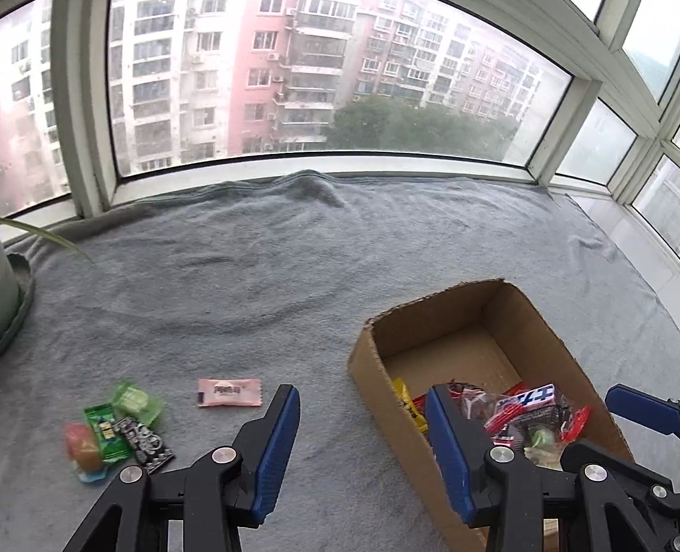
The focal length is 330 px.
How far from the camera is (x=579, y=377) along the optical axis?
0.734 ft

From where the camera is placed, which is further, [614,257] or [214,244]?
[614,257]

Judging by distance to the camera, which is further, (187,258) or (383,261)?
(383,261)

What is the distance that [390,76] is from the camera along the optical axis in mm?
421

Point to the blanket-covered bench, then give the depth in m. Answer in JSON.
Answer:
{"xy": [263, 274], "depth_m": 0.318}

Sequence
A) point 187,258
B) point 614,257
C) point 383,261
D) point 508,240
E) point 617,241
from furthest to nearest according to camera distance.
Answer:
point 617,241
point 614,257
point 508,240
point 383,261
point 187,258

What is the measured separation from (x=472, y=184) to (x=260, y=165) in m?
0.39

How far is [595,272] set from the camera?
48.0cm

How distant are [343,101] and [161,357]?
402 mm

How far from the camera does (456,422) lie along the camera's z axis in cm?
8.4

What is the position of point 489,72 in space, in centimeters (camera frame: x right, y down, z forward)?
(25.5, -37.4, 45.8)

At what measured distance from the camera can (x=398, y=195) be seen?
47.8cm

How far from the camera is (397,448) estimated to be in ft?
0.67

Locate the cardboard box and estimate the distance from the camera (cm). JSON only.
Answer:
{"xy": [481, 321], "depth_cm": 31.6}

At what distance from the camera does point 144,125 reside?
32.5cm

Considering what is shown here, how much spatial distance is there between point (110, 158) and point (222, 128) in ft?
0.50

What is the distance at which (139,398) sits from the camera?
0.658 feet

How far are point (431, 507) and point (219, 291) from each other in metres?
0.26

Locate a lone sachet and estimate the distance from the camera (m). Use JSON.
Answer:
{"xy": [229, 393], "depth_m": 0.224}

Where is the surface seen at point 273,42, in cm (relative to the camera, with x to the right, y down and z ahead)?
(-8.6, -29.2, 32.3)
